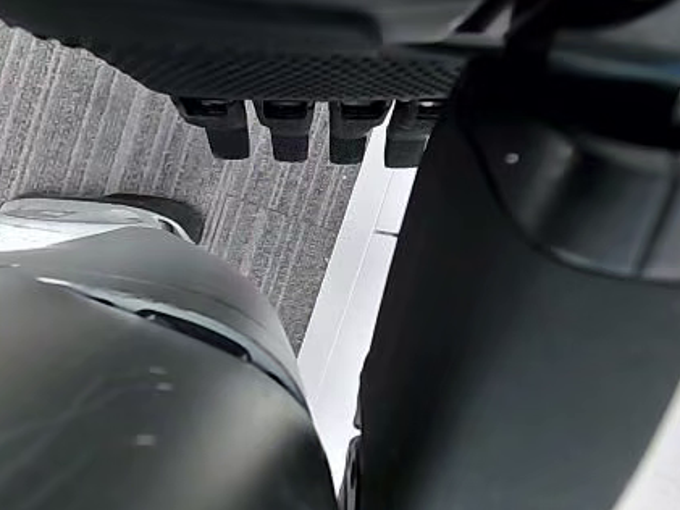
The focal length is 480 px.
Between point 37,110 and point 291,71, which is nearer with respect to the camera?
point 291,71

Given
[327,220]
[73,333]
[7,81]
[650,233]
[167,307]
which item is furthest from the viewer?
[327,220]

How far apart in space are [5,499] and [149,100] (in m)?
0.53

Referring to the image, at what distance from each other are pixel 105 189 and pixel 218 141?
0.42m

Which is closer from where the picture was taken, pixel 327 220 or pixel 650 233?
pixel 650 233

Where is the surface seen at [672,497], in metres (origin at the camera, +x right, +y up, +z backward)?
(0.146, -0.106, -0.216)

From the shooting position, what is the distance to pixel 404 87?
76 mm

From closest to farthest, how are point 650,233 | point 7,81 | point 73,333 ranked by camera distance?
point 650,233
point 73,333
point 7,81

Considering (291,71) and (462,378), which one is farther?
(291,71)

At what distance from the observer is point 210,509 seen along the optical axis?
52 millimetres

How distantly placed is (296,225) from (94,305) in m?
0.51

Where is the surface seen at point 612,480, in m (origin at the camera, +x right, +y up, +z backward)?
(0.028, -0.023, -0.050)

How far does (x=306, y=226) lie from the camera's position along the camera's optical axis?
1.924ft

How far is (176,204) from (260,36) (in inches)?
19.50

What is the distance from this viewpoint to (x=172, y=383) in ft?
0.20

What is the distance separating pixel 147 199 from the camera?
513 mm

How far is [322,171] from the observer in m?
0.58

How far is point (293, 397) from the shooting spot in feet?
0.27

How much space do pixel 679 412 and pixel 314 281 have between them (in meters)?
0.42

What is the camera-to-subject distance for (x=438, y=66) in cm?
6.7

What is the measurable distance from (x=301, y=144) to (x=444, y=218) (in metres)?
0.13

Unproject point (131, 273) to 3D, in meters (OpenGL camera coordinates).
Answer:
(-0.045, -0.004, -0.104)

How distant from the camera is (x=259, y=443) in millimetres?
63
